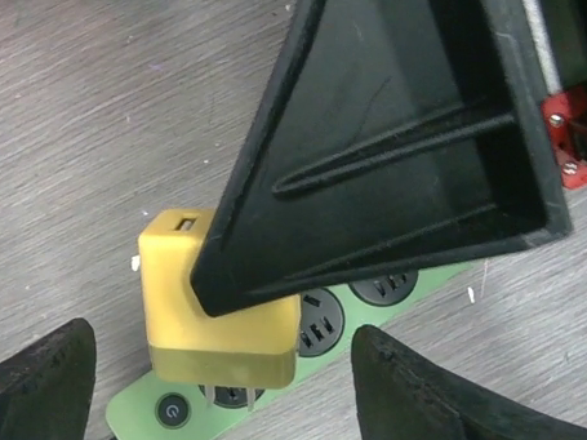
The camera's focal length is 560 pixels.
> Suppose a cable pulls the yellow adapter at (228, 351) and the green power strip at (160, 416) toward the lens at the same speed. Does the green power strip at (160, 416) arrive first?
No
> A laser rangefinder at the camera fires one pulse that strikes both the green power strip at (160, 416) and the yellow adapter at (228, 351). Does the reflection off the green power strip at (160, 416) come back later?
Yes
